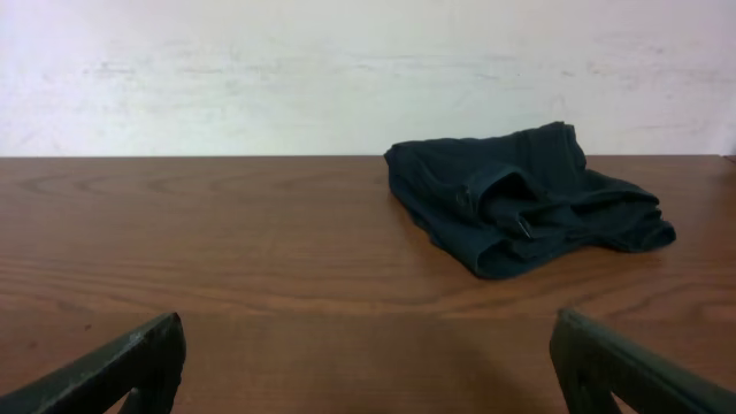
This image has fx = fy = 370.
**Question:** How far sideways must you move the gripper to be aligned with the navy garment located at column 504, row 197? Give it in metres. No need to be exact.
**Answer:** 0.14 metres right, more or less.

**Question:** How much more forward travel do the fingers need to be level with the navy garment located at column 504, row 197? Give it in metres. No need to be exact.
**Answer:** Close to 0.28 metres.

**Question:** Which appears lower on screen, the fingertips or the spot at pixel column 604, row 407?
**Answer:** The spot at pixel column 604, row 407 is lower in the photo.

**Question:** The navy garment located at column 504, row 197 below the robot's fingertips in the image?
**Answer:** No.

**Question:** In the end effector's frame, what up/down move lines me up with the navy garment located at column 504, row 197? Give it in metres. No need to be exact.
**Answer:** Go 0.08 metres down.

